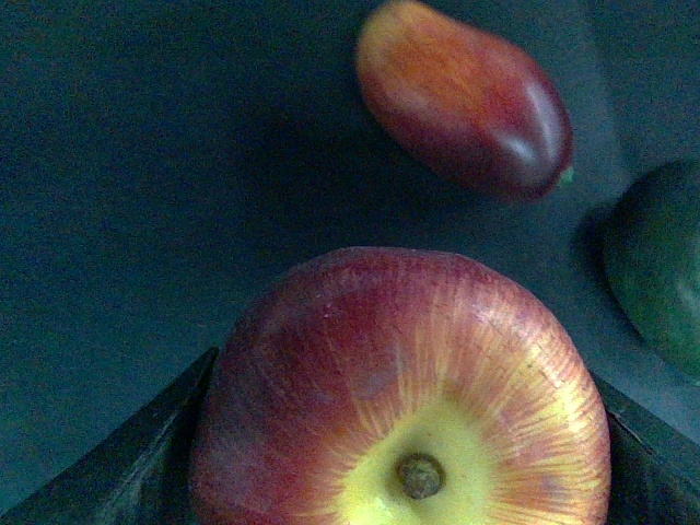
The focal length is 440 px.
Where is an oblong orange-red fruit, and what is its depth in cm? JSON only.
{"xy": [465, 98], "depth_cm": 17.7}
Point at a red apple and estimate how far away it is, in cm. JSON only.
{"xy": [399, 383], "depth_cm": 6.2}
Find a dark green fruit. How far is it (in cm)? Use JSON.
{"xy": [656, 263], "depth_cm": 17.6}
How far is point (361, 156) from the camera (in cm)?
22.5
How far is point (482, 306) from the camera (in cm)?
6.5
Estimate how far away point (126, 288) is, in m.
0.218
